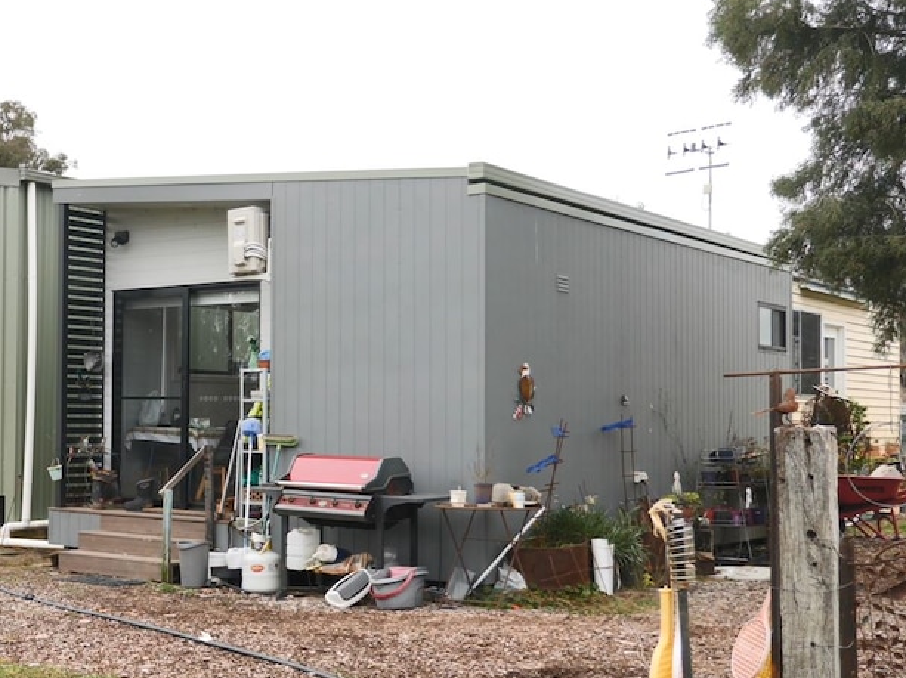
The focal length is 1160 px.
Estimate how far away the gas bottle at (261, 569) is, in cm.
870.3
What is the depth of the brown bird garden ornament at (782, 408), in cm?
413.3
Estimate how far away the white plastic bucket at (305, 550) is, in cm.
878.9
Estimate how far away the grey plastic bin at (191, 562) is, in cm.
905.5
